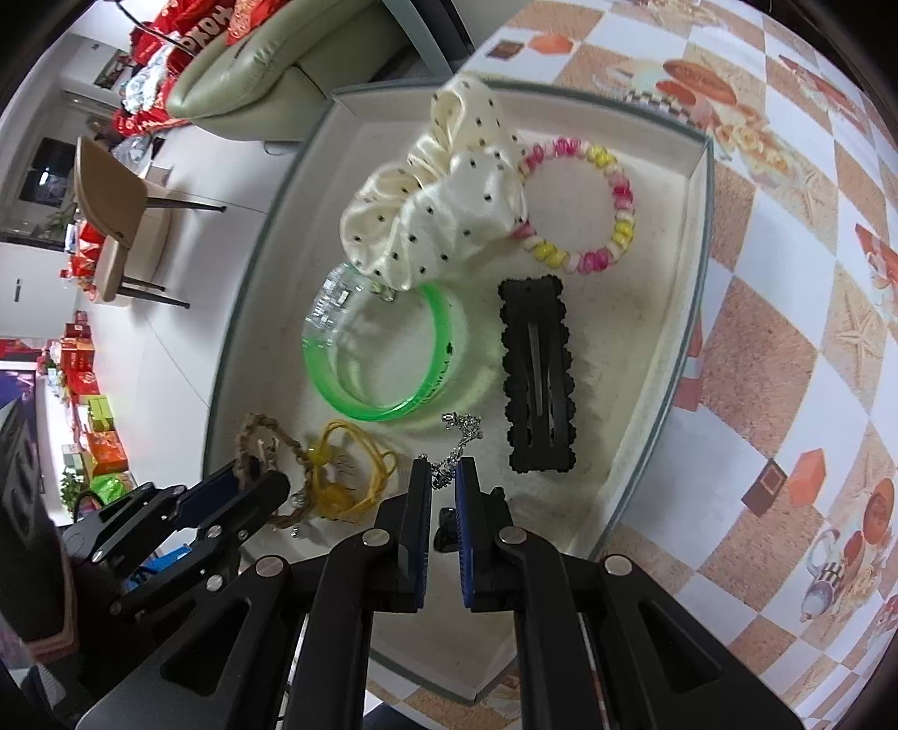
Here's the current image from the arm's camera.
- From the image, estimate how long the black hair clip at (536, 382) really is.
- 3.1in, roughly.
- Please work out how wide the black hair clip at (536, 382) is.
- Somewhere near 1.0in.
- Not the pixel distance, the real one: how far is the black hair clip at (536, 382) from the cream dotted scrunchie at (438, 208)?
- roughly 3.0in
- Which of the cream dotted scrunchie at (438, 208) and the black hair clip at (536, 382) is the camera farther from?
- The black hair clip.
